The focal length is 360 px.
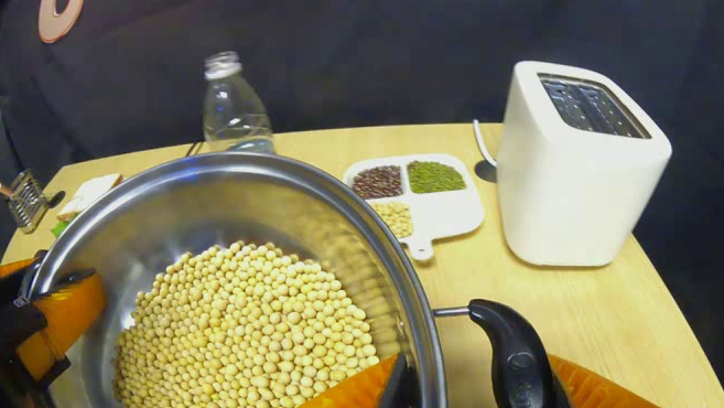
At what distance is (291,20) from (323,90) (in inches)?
6.23

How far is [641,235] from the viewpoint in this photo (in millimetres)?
639

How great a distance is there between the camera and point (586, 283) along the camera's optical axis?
271 millimetres

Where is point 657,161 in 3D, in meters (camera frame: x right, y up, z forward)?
(0.218, 0.038, 0.195)

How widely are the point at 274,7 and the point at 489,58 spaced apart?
382 millimetres

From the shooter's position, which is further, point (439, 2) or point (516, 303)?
point (439, 2)

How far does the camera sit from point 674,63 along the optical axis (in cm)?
41.8

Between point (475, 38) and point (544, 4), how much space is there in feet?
0.460

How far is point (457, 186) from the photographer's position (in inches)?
15.62

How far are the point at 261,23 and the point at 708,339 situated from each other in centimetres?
112.1

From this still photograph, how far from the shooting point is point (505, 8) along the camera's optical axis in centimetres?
46.6

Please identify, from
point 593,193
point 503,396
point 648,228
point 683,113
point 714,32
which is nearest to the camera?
point 503,396

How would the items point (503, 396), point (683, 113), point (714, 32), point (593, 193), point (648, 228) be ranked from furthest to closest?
point (648, 228) → point (683, 113) → point (714, 32) → point (593, 193) → point (503, 396)

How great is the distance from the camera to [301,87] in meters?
0.596

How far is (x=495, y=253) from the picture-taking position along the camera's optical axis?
0.321 meters

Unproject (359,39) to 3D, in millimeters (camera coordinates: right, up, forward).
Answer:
(-21, 308, 534)

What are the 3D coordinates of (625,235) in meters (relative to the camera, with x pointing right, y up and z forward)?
(0.232, -0.033, 0.249)

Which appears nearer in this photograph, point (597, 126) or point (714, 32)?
point (597, 126)

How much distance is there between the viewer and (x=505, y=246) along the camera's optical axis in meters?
0.327

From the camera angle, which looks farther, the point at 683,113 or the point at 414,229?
the point at 683,113

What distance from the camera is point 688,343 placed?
188 mm

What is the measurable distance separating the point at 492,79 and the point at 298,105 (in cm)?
35.5

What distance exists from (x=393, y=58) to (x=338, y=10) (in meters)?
0.138
